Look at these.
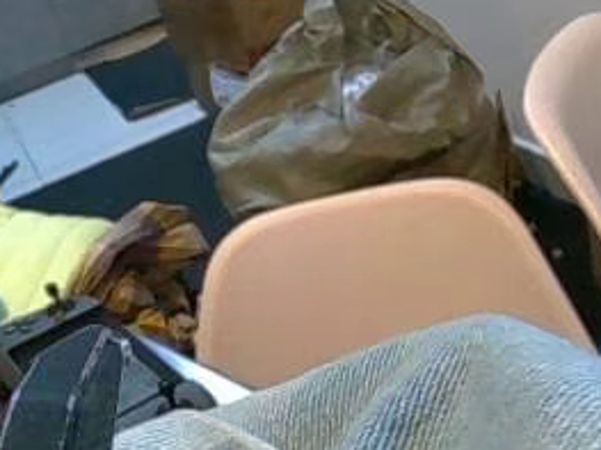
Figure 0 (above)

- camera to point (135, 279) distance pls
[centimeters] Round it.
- ~108cm
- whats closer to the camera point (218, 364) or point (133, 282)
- Point (218, 364)
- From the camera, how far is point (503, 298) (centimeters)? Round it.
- ~65cm
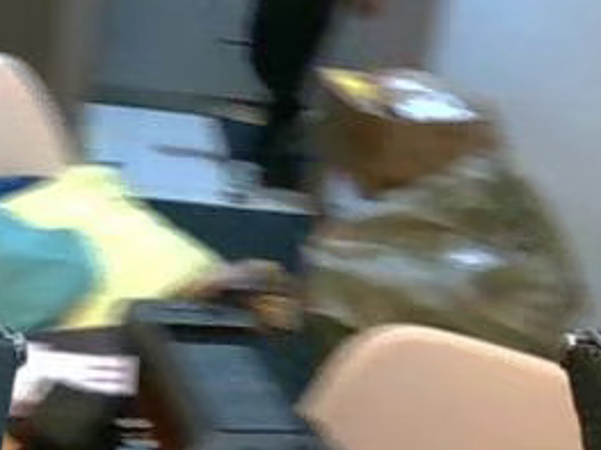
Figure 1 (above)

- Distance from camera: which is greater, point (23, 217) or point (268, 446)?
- Point (23, 217)
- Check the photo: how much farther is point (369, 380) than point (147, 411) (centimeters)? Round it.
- ~12cm
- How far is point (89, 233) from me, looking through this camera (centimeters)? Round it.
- ~109cm
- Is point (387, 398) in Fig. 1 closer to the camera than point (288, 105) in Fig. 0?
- Yes
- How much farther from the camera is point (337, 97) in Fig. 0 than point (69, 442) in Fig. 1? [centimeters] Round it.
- 111cm
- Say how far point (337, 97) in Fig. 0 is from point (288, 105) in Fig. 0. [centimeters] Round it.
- ~8cm
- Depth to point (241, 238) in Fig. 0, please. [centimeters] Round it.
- ~66cm
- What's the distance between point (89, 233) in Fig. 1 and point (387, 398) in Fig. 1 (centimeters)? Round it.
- ~53cm
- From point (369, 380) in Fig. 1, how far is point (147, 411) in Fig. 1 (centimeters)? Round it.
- ~18cm
